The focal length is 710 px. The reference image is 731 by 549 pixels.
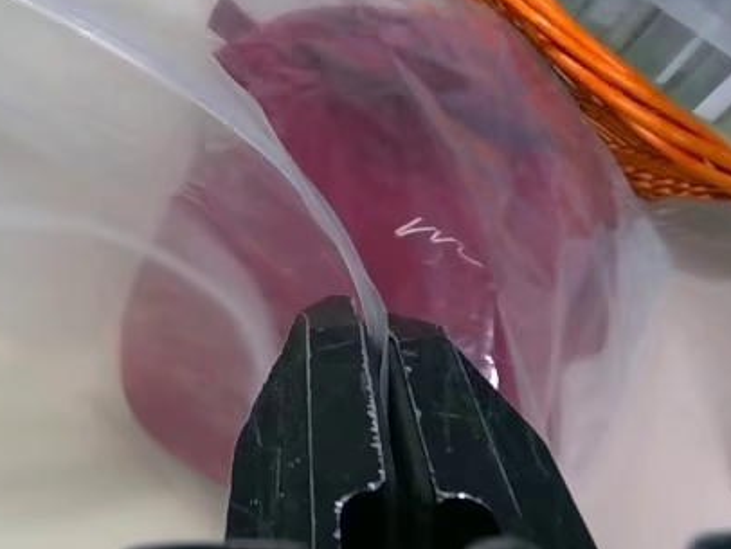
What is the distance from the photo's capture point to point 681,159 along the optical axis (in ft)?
1.070

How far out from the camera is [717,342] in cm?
37.8

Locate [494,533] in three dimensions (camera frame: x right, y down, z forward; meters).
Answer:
(0.011, 0.023, 0.062)

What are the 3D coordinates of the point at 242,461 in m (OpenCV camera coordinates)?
(-0.012, 0.018, 0.068)

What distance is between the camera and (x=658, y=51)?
15.12 inches

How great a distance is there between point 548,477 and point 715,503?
0.276 m

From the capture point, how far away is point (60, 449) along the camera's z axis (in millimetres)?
171

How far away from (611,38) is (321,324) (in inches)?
14.02

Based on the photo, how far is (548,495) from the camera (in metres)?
0.066

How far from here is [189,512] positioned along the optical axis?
178 millimetres

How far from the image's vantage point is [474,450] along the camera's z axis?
6.8cm

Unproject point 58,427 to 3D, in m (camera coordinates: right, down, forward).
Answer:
(-0.078, 0.039, 0.174)

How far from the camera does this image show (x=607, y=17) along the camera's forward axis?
0.385m

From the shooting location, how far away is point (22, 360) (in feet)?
0.590

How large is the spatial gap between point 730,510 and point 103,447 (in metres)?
0.258

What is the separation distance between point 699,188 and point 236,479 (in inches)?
13.52
